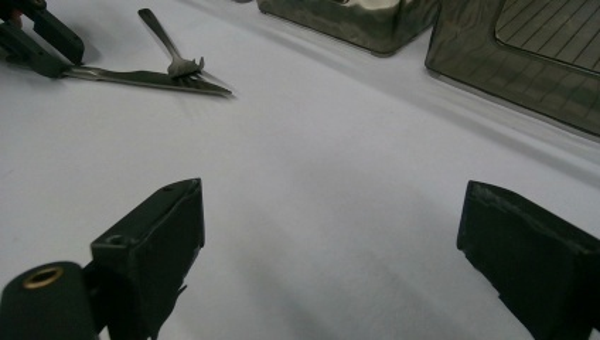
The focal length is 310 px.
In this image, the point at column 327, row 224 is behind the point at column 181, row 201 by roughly 7 centimetres.
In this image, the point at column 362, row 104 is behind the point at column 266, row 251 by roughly 6 centimetres.
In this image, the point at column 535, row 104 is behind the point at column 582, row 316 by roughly 11 centimetres.
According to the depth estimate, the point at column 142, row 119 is 21 centimetres from the camera.
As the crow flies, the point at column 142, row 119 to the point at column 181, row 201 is 16 centimetres.
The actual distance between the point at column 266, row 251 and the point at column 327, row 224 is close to 3 centimetres.
